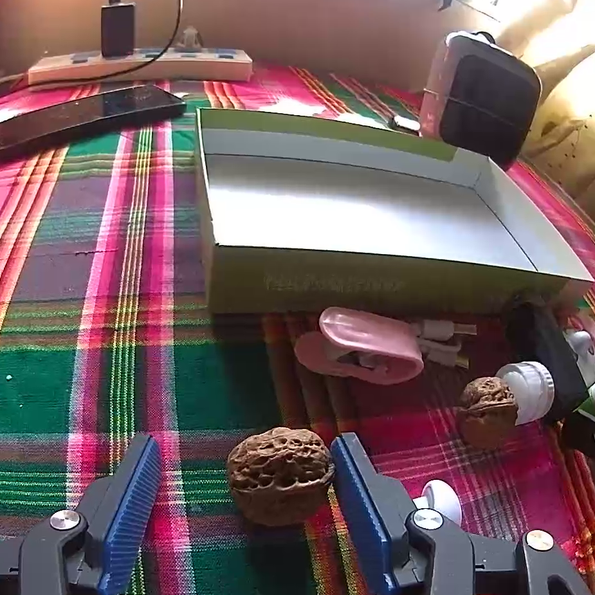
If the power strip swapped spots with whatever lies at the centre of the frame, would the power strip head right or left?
right
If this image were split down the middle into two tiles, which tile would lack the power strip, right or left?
right
